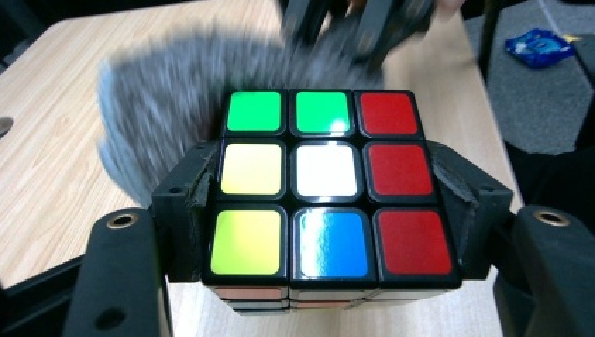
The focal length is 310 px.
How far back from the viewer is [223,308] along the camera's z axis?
18.6cm

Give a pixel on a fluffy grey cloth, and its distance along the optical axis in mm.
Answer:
(161, 119), 107 mm

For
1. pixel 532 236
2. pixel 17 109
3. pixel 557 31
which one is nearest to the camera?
pixel 532 236

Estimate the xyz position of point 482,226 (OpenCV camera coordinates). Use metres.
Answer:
(0.044, 0.014, 0.072)

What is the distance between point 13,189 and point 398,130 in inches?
13.98

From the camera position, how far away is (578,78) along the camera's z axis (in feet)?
3.74

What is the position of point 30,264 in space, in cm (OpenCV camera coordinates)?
(-20.4, 7.3, 23.1)

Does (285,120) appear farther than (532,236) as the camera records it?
Yes

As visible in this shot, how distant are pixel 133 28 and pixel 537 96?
4.330ft

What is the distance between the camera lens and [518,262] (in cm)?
6.4

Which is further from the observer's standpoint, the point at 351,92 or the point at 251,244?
the point at 351,92

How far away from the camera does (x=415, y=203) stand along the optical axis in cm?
7.9

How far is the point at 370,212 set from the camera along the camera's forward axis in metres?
0.08

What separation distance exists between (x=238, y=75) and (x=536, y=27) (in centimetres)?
175.0

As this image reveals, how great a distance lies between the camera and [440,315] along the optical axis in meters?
0.16

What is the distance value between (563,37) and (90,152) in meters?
1.74

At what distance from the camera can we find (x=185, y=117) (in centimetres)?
10.8

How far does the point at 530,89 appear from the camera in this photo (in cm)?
114.4

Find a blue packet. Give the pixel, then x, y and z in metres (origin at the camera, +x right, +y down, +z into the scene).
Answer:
(539, 45), at (0.970, -0.493, 1.217)
